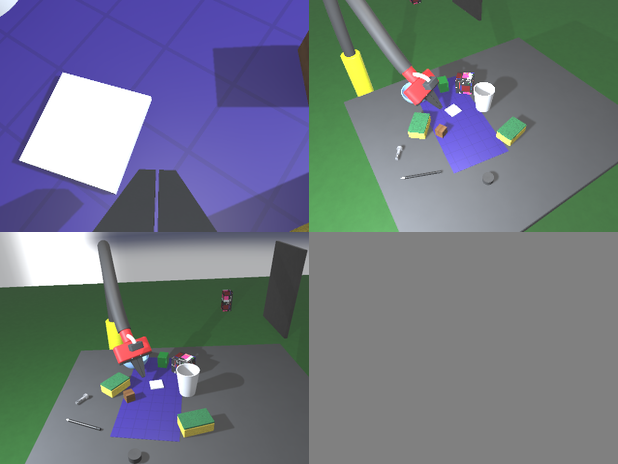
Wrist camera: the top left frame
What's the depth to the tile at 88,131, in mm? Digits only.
146
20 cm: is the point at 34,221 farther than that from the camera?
no
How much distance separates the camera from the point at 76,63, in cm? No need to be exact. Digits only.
16
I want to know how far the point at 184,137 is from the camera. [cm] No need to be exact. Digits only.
14
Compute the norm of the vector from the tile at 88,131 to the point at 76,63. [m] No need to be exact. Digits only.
0.04
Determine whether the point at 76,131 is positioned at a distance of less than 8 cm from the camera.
no
